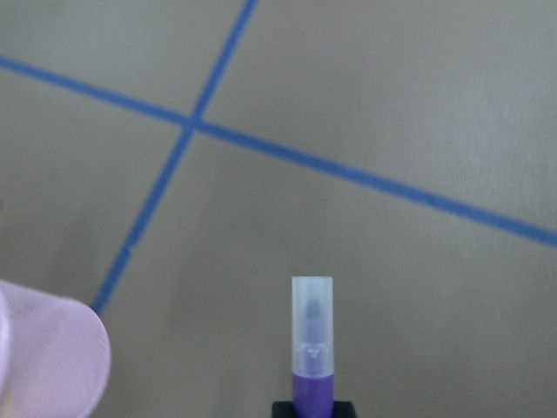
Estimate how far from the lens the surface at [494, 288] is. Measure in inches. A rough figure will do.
around 11 inches
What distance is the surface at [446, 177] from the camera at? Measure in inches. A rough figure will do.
around 13 inches
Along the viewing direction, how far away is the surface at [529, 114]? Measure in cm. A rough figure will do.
around 34 centimeters
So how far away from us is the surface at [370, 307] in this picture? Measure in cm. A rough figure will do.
around 29 centimeters
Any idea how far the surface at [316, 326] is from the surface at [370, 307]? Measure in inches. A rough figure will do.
around 6 inches
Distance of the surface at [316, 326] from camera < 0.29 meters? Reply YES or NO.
YES
